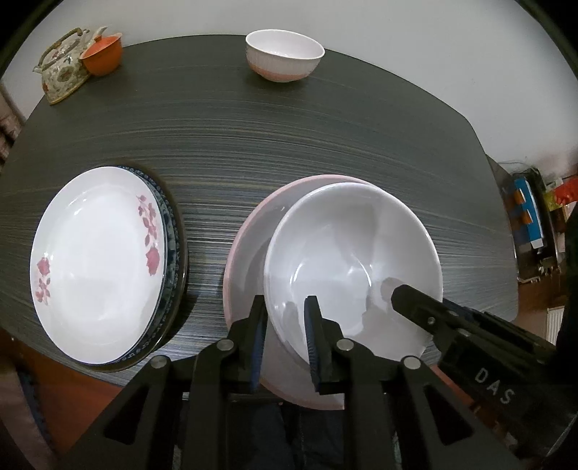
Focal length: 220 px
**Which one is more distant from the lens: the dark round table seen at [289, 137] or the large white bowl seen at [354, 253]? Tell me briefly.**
The dark round table, it's more distant.

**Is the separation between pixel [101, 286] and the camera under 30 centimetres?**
yes

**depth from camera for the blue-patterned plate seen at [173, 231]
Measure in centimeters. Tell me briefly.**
Maybe 15.1 centimetres.

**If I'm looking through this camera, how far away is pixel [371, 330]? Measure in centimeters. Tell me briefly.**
The camera is 15.2 centimetres from pixel [371, 330].

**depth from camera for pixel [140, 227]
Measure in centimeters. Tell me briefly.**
Looks like 15.8 centimetres.

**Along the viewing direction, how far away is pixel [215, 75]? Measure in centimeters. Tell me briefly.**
About 24.6 centimetres from the camera.

